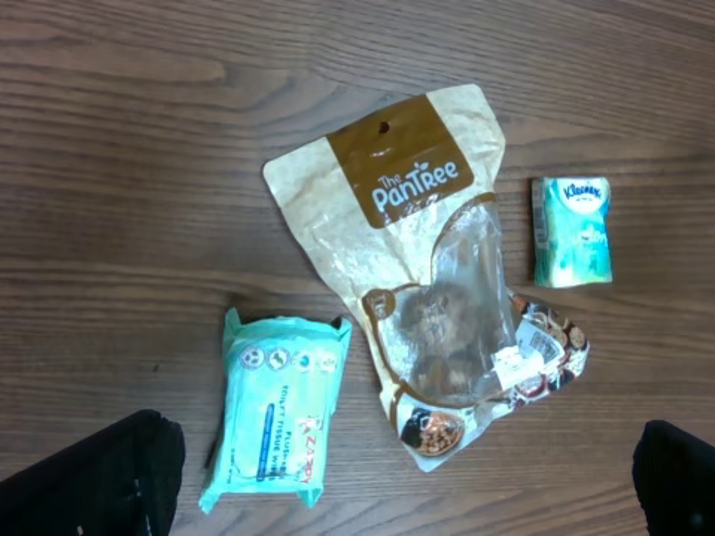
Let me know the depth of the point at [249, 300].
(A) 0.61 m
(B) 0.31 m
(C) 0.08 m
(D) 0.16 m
B
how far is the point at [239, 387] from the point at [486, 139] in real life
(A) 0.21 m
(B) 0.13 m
A
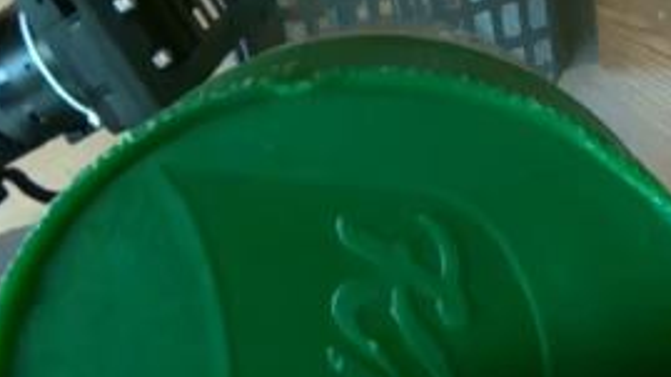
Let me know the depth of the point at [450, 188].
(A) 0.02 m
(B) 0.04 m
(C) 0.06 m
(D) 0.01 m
C
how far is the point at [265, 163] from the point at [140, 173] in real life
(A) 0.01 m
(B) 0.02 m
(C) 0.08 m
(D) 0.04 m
A
